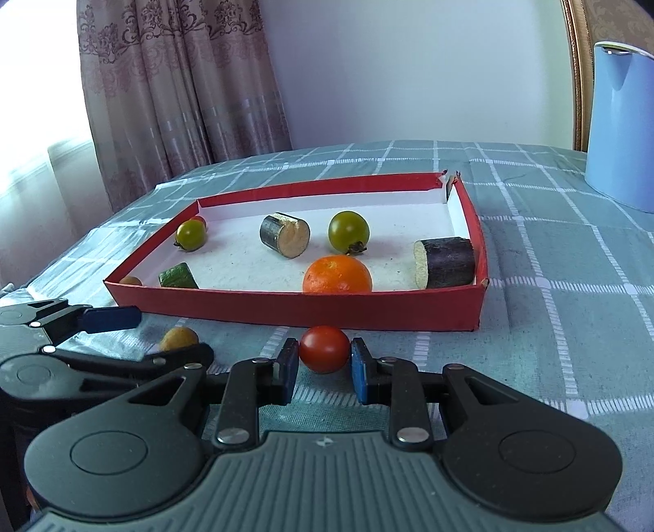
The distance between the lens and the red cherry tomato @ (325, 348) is 13.5 cm.
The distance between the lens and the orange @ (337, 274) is 19.0 cm.
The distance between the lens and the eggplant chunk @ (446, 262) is 18.5 cm.
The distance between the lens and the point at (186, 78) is 91.2 cm.
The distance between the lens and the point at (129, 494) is 3.4 cm.
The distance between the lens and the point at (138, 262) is 29.2 cm.
